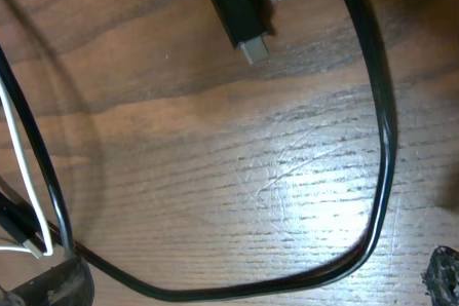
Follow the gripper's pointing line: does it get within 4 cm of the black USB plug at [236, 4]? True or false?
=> false
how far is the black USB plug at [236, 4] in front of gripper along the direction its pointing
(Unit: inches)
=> 1.6
